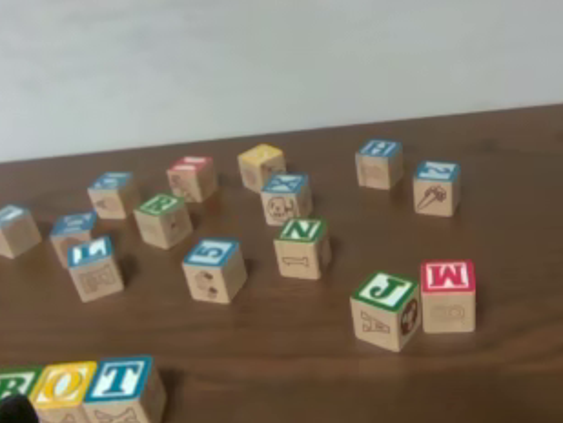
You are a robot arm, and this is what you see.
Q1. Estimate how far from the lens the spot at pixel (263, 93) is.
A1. 24.1 in

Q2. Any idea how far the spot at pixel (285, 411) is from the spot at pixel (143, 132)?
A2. 16.4 in

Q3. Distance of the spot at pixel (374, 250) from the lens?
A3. 16.5 in

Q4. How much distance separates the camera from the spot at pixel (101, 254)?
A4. 16.4 in

